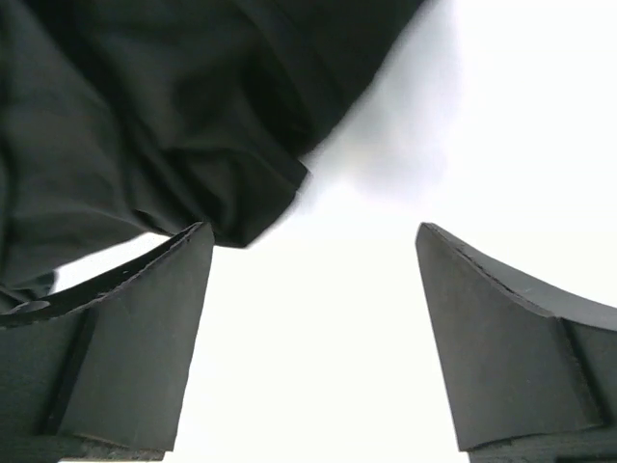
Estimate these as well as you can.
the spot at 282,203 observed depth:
0.196 m.
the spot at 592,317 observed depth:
0.063 m.
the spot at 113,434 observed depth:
0.076 m.
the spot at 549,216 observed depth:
0.166 m.
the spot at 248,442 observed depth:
0.279 m.
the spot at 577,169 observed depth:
0.156 m.
